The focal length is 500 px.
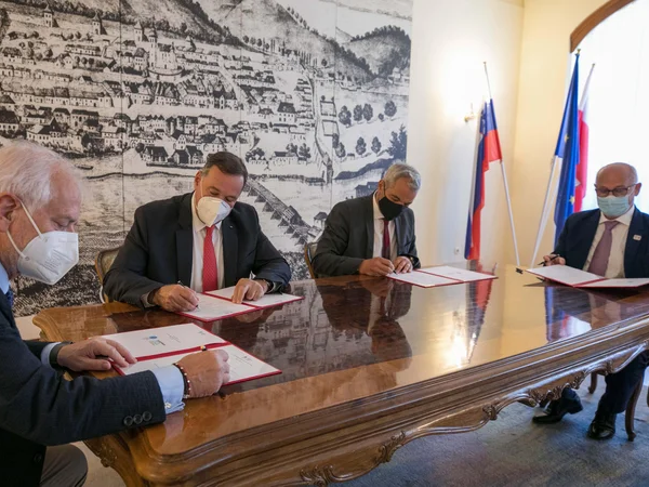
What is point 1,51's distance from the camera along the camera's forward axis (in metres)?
3.09

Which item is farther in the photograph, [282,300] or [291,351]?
[282,300]

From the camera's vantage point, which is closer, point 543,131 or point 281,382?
point 281,382

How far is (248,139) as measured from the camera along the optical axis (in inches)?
165

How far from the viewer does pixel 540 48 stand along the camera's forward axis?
609 centimetres

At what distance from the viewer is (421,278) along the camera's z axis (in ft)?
8.25

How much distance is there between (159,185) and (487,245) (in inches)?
165

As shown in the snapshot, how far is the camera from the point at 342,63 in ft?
15.4

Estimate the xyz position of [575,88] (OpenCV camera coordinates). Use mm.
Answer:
(2603, -1616, 5443)

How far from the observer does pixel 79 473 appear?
139 cm

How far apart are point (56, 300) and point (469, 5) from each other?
16.8ft

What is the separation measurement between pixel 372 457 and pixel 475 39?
18.5ft

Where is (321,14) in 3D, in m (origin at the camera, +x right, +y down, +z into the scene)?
(-0.03, -2.06, 4.52)

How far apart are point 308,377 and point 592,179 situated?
18.1 feet

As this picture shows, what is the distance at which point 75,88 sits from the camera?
338cm

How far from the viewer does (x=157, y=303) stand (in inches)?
68.1

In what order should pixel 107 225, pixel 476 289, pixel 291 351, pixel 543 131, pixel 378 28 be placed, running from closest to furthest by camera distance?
pixel 291 351 < pixel 476 289 < pixel 107 225 < pixel 378 28 < pixel 543 131

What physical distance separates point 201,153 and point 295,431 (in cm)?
331

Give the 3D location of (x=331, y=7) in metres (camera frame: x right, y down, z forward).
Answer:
(0.06, -2.15, 4.58)

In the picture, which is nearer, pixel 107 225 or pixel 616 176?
pixel 616 176

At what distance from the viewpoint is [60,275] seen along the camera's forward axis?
1.17 meters

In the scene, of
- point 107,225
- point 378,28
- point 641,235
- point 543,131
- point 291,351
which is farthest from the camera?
point 543,131

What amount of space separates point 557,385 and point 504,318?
1.11ft
